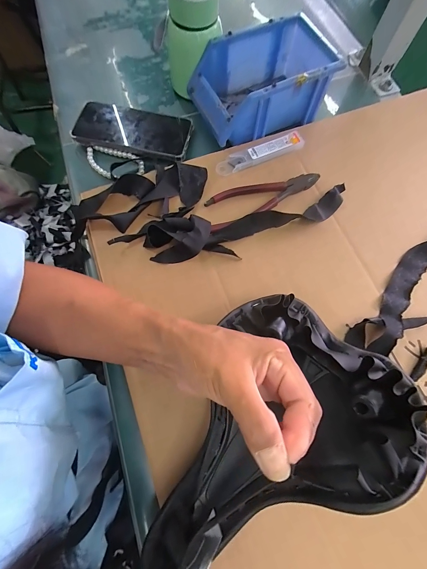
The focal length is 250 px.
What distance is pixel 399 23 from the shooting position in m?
0.36

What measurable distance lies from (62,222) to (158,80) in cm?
88.9

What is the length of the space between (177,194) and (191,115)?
167mm

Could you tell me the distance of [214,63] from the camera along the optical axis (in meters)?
0.36

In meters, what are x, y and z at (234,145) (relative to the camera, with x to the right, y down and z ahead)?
(0.031, -0.201, 0.365)

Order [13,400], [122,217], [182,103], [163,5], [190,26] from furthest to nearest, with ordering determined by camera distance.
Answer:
[163,5] > [182,103] > [190,26] > [122,217] > [13,400]

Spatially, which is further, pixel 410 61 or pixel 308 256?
pixel 410 61

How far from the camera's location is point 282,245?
12.28 inches

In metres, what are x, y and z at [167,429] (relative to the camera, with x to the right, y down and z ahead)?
(-0.045, 0.143, 0.245)

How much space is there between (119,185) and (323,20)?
561mm

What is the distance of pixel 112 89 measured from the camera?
484 mm

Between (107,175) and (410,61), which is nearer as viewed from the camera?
(107,175)

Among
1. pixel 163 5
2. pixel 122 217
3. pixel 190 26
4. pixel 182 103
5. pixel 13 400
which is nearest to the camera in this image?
pixel 13 400

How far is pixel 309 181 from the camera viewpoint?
33.4 cm

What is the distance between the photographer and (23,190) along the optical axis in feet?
3.73

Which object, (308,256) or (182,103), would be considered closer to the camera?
(308,256)

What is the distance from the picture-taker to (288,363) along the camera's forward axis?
0.17 m

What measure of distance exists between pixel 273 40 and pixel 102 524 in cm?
72.7

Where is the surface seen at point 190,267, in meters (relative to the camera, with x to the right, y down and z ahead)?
(-0.027, -0.020, 0.298)

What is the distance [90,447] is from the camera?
336mm

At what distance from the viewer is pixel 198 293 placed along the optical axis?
0.28 meters

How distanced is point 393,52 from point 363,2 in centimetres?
31.1

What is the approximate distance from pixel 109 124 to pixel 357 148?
366 millimetres
